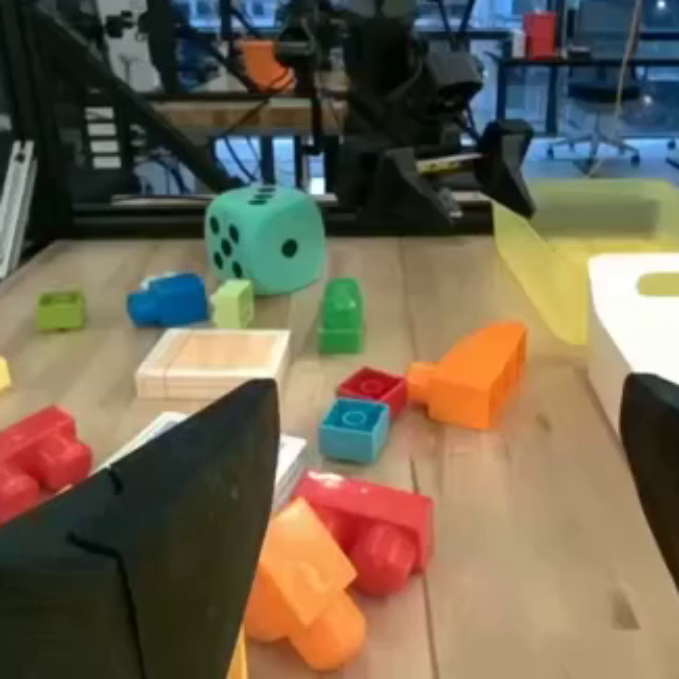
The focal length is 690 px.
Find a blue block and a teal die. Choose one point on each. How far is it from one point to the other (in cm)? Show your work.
Blue block: pixel (352, 435), depth ≈ 37.1 cm
Teal die: pixel (264, 218), depth ≈ 55.9 cm
Gap across the image ≈ 16.4 cm
Depth gap = 55.9 - 37.1 = 18.8 cm
Total distance = sqrt(gap across the image^2 + depth gap^2) = sqrt(16.4^2 + 18.8^2) = 24.9 cm
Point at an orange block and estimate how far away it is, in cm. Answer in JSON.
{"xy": [462, 385], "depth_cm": 40.3}
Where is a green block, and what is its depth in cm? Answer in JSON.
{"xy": [59, 303], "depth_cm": 52.5}
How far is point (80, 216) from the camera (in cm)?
76.4
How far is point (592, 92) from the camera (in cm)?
402.5
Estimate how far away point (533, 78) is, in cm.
398.5
